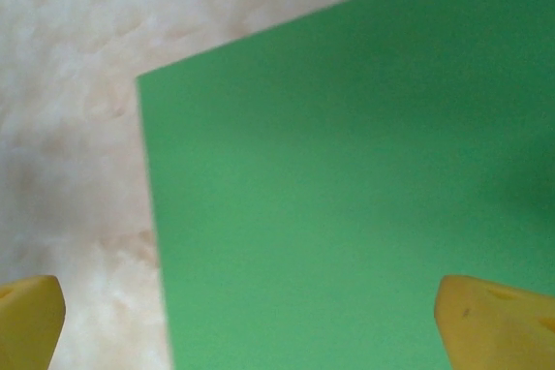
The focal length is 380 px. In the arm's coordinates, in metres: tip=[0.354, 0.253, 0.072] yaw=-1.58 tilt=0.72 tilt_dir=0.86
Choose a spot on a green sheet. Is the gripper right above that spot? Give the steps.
Green sheet: pixel (352, 154)
Going straight down, the gripper lands at: (340, 242)
Gap right in the image ≈ 0.005 m
Gap up in the image ≈ 0.034 m
Image right, in the arm's axes = (cos(yaw), sin(yaw)) = (cos(-1.58), sin(-1.58)) = (-0.009, -1.000)
Image up, in the arm's axes = (-sin(yaw), cos(yaw)) = (1.000, -0.009)
Move = gap right * image right + gap up * image up = 0.005 * (-0.009, -1.000) + 0.034 * (1.000, -0.009) = (0.034, -0.005) m
New position = tip + move = (0.354, 0.253) + (0.034, -0.005) = (0.388, 0.248) m
Distance to move = sqrt(0.034^2 + (-0.005)^2) = 0.034 m
Lined up (within 0.02 m)? 0.034 >= 0.02, so no
